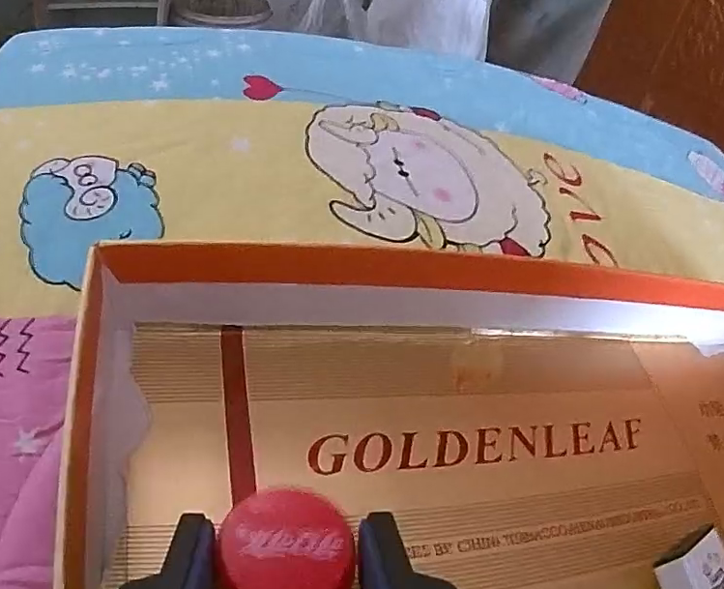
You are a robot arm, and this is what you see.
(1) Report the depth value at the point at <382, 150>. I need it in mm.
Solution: about 258mm
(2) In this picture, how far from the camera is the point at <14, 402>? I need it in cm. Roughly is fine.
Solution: about 14cm
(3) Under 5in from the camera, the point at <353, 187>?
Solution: no
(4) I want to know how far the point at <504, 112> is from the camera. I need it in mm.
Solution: about 328mm
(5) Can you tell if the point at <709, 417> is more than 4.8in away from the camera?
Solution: yes
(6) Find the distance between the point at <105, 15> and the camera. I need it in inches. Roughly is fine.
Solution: about 52in
